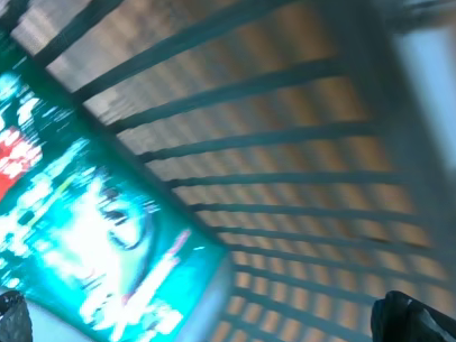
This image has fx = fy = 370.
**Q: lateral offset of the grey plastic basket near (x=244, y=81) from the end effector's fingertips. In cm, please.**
2.0 centimetres right

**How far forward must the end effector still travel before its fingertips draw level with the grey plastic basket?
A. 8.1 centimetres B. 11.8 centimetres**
B

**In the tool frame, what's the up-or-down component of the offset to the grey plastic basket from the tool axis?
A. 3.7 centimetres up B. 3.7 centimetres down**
A

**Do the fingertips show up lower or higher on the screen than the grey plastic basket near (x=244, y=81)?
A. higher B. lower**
B

